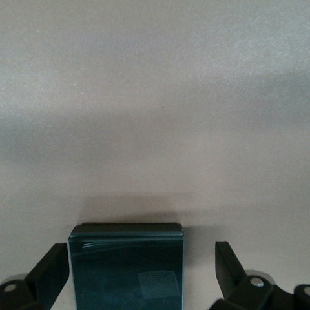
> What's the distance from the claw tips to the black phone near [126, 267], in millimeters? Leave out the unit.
17
